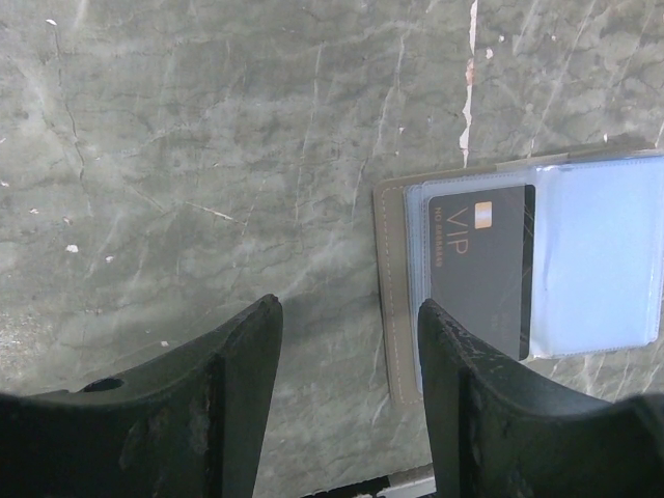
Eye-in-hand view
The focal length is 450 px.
[INFO] the surface at (x=32, y=214) z distance from camera: 0.147 m
[INFO] 3D distance between the surface at (x=526, y=115) and the surface at (x=353, y=161): 0.087 m
[INFO] camera depth of the surface at (x=353, y=161): 0.176 m
[INFO] the surface at (x=526, y=115) distance from lens: 0.197 m
[INFO] Euclidean distance the surface at (x=555, y=187) to the surface at (x=313, y=196): 0.110 m
[INFO] camera range to the surface at (x=555, y=187): 0.194 m
